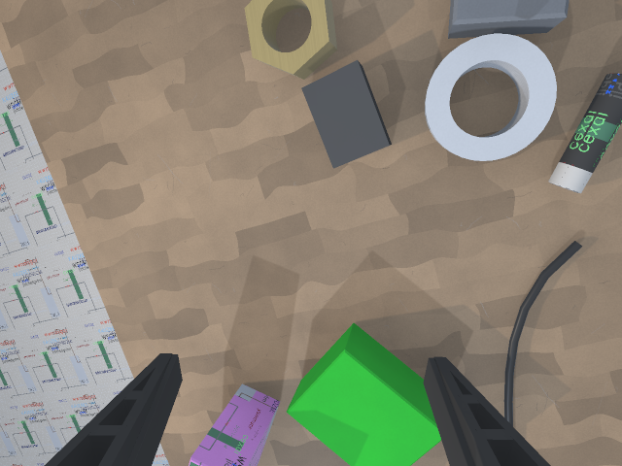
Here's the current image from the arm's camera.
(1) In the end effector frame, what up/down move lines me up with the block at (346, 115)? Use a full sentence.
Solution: Measured in the wrist cam image, the block at (346, 115)'s vertical distance from the end effector's aim line is 5.5cm up.
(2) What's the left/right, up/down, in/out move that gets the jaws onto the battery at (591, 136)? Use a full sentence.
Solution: To bring the fingertips to the battery at (591, 136), the gripper must move 12.3cm right, 5.1cm up and 8.2cm forward.
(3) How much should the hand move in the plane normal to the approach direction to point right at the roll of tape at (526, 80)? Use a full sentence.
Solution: The gripper is lined up with the roll of tape at (526, 80) once it moves 9.3cm right and 7.3cm up.
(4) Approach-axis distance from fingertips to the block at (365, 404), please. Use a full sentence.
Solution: Depth-wise, along the approach, the block at (365, 404) lies in front of the fingers by 5.5cm.
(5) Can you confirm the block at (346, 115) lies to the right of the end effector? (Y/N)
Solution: Y
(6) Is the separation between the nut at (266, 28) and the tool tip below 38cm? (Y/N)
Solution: Y
